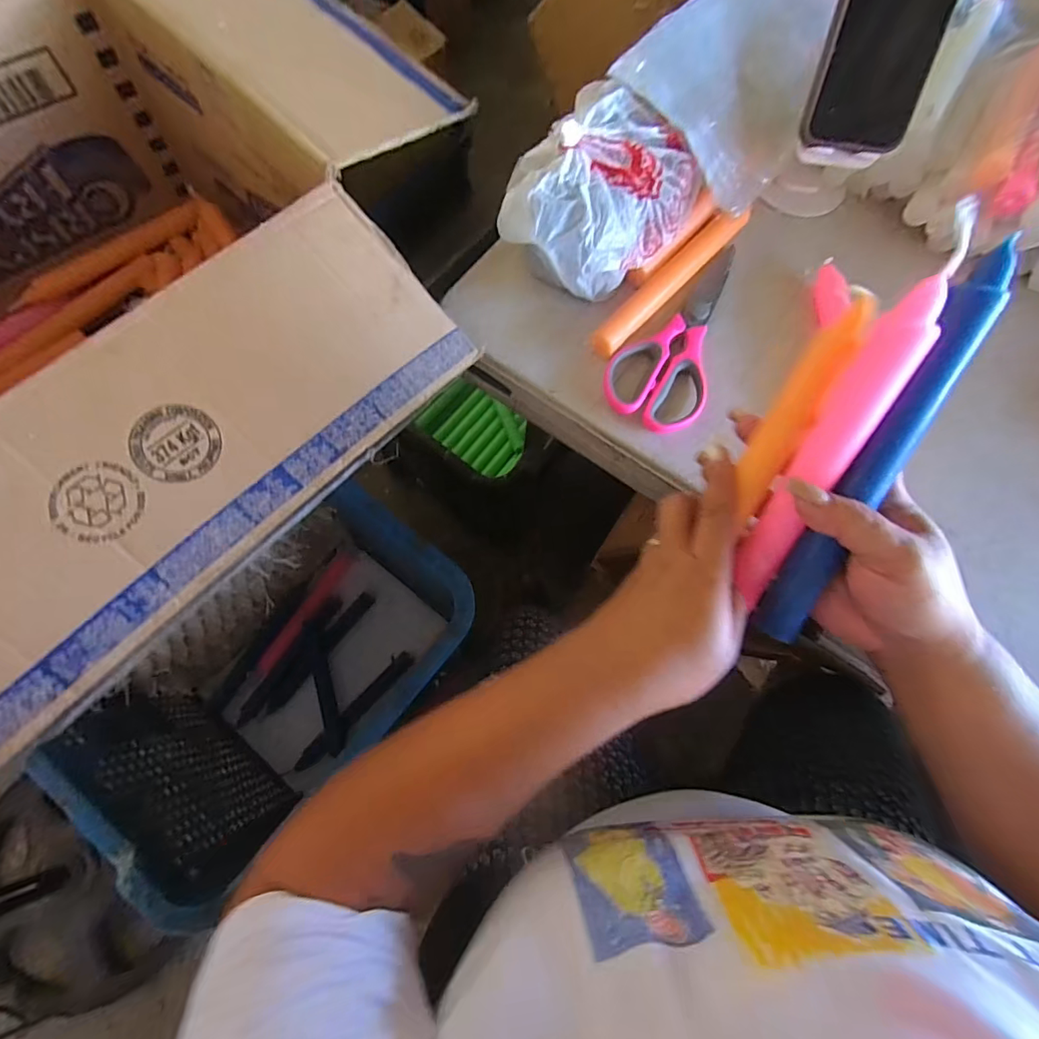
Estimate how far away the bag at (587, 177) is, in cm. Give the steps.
Edges: (672, 125), (538, 273)
Actual span ≈ 15.7 cm
Span in the image = √((672 − 538)² + (273 − 125)²) = 200 px
Focal length ≈ 490 px
Depth = focal length × actual span / span in the image = 490 × 15.7 / 200 = 38.5 cm
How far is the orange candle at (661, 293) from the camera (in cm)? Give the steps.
Edges: (596, 354), (748, 209)
Actual span ≈ 17.0 cm
Span in the image = √((748 − 596)² + (354 − 209)²) = 210 px
Depth = focal length × actual span / span in the image = 490 × 17.0 / 210 = 39.7 cm
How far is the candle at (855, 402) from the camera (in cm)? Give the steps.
Edges: (973, 226), (736, 586)
Actual span ≈ 21.6 cm
Span in the image = √((973 − 736)² + (586 − 226)²) = 431 px
Depth = focal length × actual span / span in the image = 490 × 21.6 / 431 = 24.6 cm
